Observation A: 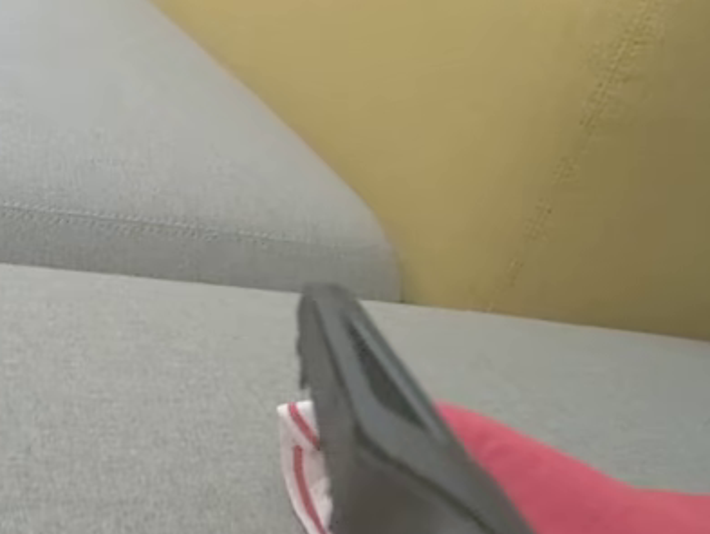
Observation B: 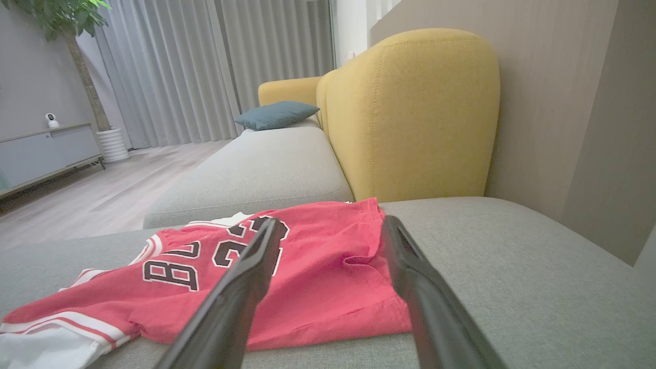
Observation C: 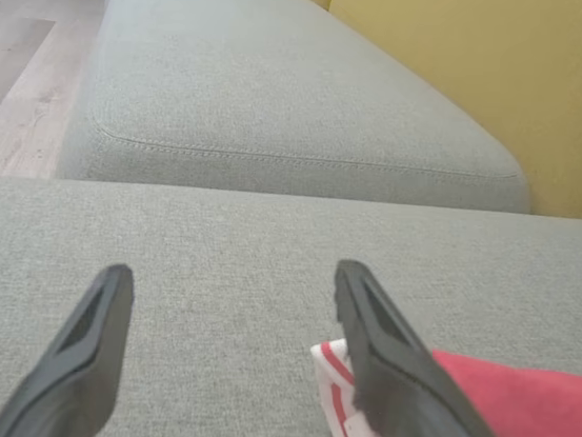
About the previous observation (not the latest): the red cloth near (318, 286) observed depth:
25.6 centimeters.
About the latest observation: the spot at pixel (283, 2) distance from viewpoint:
125.0 centimeters.
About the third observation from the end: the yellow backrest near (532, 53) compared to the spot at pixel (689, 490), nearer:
The spot at pixel (689, 490).
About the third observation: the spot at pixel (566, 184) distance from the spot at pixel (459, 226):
35.1 centimeters.
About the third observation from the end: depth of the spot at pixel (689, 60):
71.8 centimeters.
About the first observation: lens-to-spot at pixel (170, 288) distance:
48.8 centimeters.
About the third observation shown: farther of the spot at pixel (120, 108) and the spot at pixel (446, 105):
The spot at pixel (446, 105).
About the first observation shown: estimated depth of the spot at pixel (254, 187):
72.9 centimeters.
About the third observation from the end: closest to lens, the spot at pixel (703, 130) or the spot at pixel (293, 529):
The spot at pixel (293, 529).
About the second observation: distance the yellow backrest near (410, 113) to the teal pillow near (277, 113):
134.1 centimeters.
